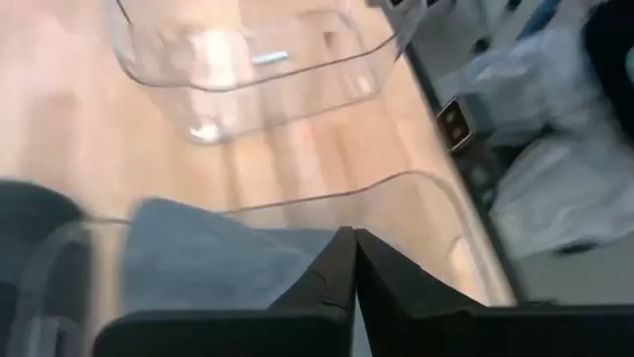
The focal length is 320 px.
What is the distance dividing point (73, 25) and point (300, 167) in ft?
1.048

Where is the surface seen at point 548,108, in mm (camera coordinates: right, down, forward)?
(458, -147, 636)

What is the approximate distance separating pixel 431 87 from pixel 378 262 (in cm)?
35.2

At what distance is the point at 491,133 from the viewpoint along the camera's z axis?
1.003ft

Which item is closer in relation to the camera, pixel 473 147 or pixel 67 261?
pixel 67 261

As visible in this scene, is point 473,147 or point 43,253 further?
point 473,147

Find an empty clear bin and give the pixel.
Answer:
(248, 68)

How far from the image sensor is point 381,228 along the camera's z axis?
313 millimetres

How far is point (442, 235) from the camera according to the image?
31.6 centimetres

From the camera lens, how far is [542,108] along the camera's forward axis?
646mm

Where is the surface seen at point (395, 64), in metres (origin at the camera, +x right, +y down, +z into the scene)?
(0.093, -0.143, 0.392)

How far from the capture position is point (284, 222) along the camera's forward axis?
1.007 feet

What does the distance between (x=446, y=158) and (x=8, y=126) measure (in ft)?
1.480

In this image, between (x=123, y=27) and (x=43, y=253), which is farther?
(x=123, y=27)

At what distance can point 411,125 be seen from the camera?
1.184ft

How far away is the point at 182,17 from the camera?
1.284 feet

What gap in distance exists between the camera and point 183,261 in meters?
0.242

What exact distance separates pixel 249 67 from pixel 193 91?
0.069 m
